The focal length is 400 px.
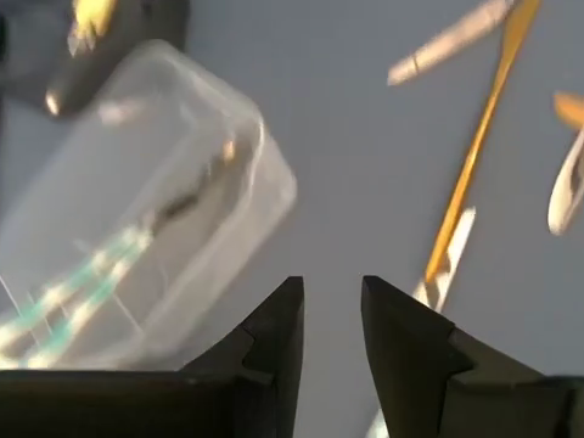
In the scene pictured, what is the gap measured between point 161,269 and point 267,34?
0.222 metres

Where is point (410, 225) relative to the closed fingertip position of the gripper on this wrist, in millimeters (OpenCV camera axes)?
(67, -16, 147)

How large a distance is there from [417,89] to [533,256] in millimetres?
136

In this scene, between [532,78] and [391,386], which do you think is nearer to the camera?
[391,386]

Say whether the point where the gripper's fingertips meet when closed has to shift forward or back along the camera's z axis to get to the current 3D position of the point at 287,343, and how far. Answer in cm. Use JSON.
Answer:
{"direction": "back", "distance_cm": 4.2}

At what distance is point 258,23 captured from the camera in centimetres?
35.4

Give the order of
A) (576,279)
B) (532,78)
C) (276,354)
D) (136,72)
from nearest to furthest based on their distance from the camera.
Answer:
1. (276,354)
2. (576,279)
3. (532,78)
4. (136,72)

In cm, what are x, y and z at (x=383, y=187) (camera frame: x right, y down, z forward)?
(6.3, -2.1, 27.0)

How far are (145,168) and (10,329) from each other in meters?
0.161

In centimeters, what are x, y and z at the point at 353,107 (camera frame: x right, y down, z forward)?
(4.6, -8.3, 29.5)

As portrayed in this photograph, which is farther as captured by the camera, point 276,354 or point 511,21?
point 511,21

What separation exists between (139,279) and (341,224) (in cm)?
17.5

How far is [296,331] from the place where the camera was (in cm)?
7.6

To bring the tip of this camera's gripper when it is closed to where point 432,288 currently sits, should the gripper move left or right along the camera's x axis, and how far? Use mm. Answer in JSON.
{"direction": "right", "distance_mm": 75}

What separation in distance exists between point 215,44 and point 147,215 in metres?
0.170

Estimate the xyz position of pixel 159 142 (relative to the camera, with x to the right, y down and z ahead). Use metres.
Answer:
(-0.114, -0.066, 0.340)

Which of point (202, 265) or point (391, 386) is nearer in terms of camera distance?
point (391, 386)

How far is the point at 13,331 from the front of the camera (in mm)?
235

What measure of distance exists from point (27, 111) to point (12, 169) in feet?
0.235

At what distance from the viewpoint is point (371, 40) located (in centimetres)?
30.5

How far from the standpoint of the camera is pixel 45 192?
0.386 metres

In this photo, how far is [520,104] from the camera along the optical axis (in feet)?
0.826

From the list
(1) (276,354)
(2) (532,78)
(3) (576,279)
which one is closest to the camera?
(1) (276,354)

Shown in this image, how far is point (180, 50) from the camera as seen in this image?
15.00 inches

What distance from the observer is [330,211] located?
280 millimetres

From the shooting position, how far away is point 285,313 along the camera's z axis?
0.080 m

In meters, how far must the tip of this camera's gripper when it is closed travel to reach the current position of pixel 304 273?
0.165
